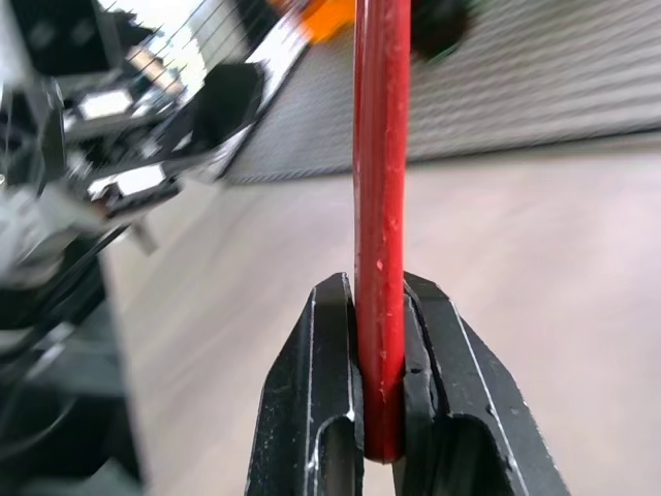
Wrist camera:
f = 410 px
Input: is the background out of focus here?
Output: Yes, it's blurry
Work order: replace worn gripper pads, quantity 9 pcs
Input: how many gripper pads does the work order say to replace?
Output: The work order says to replace 9 pcs.
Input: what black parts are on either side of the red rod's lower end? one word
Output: Jaws
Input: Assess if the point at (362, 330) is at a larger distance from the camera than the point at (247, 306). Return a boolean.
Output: false
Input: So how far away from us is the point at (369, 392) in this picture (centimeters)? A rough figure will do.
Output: Close to 6 cm.
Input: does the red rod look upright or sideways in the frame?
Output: Upright
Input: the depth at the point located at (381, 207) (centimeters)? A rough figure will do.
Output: Looks like 6 cm.
